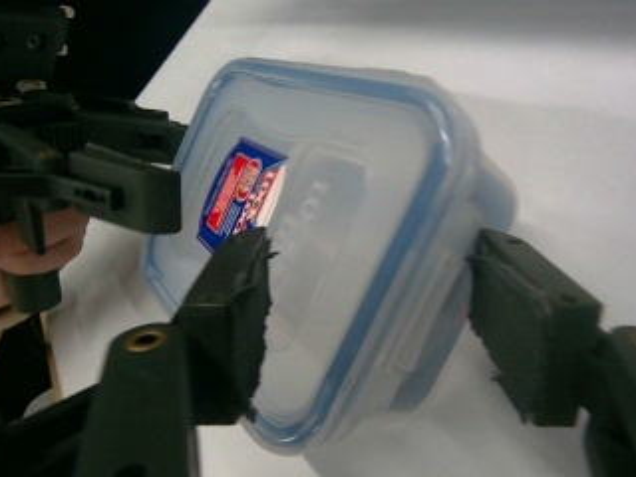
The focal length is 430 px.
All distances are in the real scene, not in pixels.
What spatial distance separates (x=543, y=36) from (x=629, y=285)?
10.2 cm

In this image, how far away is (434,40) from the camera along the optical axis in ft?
0.648

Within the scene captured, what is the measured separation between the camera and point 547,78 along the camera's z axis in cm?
15.1

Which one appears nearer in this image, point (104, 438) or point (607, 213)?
point (104, 438)

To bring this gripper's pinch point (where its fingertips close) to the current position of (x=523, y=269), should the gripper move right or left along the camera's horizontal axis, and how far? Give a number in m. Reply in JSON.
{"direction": "right", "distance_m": 0.024}

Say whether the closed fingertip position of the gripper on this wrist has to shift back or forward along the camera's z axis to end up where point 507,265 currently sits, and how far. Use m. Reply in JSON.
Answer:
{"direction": "back", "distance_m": 0.032}

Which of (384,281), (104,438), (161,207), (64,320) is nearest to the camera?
(104,438)

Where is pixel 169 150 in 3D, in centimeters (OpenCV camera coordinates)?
(-7.1, -4.3, 21.0)

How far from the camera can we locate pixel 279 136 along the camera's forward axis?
0.130 m

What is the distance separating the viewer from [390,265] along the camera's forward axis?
0.081m

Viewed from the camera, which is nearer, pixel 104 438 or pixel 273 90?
pixel 104 438

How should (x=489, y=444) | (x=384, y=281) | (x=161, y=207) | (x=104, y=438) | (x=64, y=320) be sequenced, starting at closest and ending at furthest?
(x=104, y=438) → (x=384, y=281) → (x=489, y=444) → (x=161, y=207) → (x=64, y=320)

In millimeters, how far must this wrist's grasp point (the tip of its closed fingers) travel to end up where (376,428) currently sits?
58

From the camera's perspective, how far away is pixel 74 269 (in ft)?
1.103

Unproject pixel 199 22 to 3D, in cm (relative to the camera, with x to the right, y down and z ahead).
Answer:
(-11.1, -20.3, 40.9)

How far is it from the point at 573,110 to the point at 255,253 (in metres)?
0.119

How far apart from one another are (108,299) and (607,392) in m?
0.287

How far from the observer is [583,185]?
0.127 metres

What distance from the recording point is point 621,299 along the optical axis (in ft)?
0.356

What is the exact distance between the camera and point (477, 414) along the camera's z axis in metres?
0.119

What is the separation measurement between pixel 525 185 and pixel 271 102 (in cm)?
8.7

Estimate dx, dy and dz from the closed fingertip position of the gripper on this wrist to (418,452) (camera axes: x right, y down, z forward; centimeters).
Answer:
(1.7, 5.4, 1.3)

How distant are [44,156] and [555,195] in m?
0.169

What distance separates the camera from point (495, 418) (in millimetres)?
116

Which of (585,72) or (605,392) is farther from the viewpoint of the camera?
(585,72)

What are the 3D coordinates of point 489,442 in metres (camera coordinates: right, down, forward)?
(0.047, 0.055, 0.114)

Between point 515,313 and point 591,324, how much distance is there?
0.48 inches
